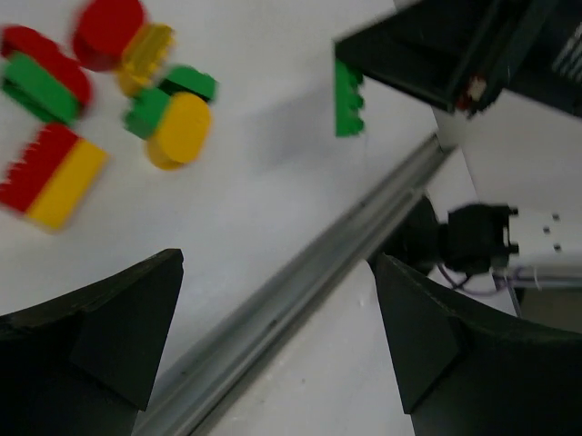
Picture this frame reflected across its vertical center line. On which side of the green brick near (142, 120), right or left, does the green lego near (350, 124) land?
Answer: left
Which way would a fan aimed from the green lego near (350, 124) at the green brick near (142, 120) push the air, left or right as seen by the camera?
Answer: left
